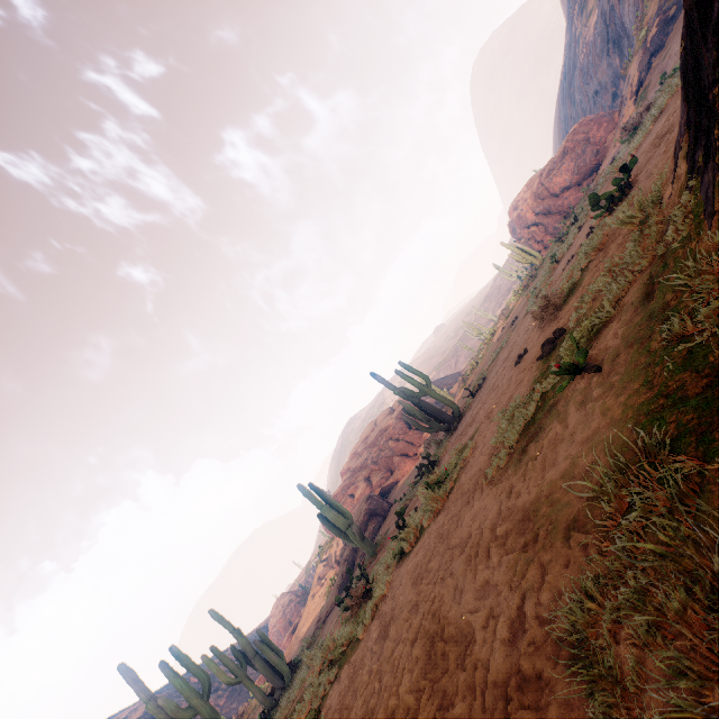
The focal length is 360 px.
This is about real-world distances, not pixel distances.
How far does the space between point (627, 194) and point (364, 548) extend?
1200 centimetres

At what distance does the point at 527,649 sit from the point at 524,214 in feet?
116

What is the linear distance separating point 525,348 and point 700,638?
7473 mm

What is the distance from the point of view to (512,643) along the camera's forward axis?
6.43ft

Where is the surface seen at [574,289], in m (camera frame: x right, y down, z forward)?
(3.98, -1.30, 6.64)

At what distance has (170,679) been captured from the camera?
13180mm

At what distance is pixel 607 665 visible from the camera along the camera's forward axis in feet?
4.11

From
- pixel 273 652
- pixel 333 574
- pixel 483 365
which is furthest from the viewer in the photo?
pixel 333 574

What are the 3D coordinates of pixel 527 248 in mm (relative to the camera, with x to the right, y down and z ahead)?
(10731, -7070, 22969)

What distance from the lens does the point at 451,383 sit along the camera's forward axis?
42.2 metres

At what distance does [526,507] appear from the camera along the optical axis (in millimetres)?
2879

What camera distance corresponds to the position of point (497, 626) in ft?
6.93

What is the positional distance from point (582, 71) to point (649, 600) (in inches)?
2528

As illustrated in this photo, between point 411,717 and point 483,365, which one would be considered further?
point 483,365

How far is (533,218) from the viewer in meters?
30.4

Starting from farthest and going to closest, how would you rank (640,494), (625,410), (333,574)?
(333,574) → (625,410) → (640,494)

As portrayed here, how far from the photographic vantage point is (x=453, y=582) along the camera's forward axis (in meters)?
3.37

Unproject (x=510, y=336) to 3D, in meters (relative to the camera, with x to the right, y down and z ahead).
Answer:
(5.94, -0.91, 14.14)

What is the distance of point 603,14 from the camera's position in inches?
1421

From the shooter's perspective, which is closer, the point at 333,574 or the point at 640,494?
the point at 640,494

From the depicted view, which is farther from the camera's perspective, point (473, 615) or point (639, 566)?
point (473, 615)

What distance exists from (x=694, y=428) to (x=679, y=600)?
2.68 ft

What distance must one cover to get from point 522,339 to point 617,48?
150ft
